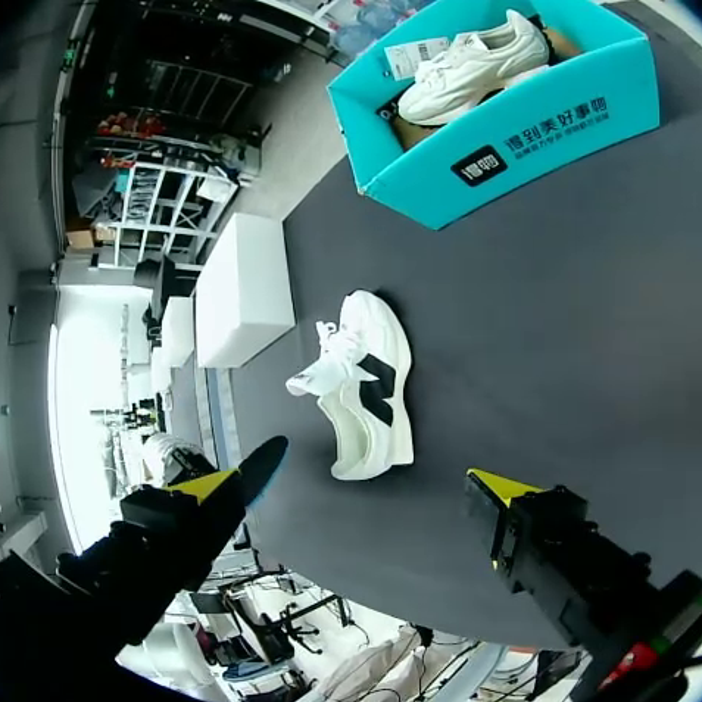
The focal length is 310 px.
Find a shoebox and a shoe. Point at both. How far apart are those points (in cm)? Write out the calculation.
Shoebox: at (527, 125), depth ≈ 21.0 cm
Shoe: at (356, 376), depth ≈ 43.0 cm
Gap across the image ≈ 31.5 cm
Depth gap = 43.0 − 21.0 = 22.0 cm
Straight-line distance = √(gap across the image² + depth gap²) = √(31.5² + 22.0²) = 38.4 cm
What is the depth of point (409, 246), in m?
0.458
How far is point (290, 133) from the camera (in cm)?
233.7
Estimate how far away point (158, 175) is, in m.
2.410
